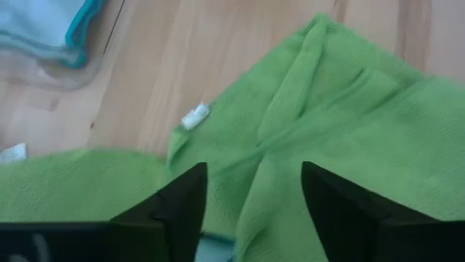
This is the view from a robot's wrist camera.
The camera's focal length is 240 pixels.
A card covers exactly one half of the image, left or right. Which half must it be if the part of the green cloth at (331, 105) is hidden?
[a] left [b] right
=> b
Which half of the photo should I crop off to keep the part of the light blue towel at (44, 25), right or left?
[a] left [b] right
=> b
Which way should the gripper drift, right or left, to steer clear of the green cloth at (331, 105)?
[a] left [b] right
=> a
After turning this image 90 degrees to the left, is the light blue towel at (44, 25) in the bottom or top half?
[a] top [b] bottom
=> b
